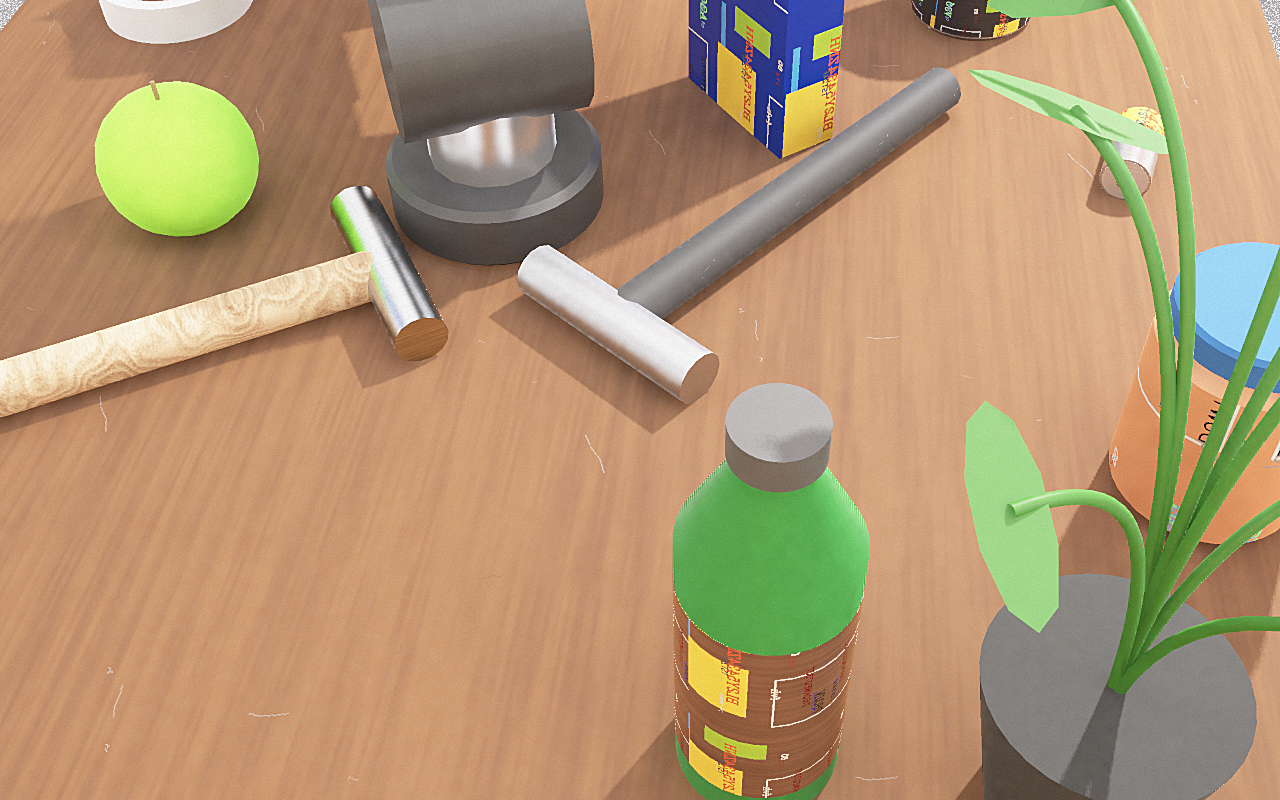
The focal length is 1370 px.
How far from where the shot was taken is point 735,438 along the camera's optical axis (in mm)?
381

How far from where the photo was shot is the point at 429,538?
1.919 feet

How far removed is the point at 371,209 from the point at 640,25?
0.249 m

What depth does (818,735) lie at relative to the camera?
46.3 cm

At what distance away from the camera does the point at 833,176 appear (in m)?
0.715

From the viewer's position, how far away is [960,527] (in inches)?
22.89

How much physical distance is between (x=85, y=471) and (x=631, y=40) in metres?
0.418

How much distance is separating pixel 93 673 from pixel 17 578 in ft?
0.213

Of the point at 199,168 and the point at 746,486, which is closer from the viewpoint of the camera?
the point at 746,486

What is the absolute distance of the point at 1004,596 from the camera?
1.063 ft

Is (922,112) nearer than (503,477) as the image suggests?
No

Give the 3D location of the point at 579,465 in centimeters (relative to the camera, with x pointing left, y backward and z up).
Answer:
(2.7, -61.1, -2.9)

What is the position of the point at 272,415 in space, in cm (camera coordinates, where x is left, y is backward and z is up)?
(17.0, -63.6, -0.7)

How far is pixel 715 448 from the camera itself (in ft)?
2.019

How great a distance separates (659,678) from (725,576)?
145 mm

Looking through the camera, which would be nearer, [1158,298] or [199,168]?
[1158,298]

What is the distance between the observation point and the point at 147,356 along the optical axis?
642mm
